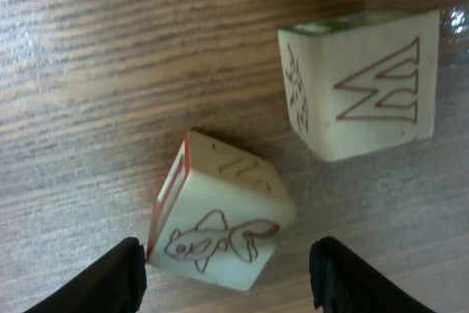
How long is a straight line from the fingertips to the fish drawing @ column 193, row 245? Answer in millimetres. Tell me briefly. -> Straight-line range from the fingertips to the fish drawing @ column 193, row 245: 16 millimetres.
